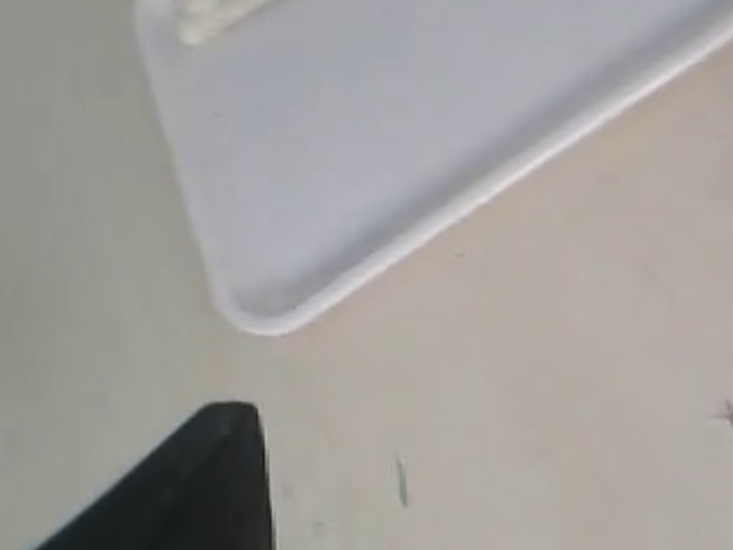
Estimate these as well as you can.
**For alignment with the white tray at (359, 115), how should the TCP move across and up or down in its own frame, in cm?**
5.6 cm to the left and 5.2 cm down.

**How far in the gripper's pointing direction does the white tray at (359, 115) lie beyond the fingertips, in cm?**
Approximately 28.4 cm.

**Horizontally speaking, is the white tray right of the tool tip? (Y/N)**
N

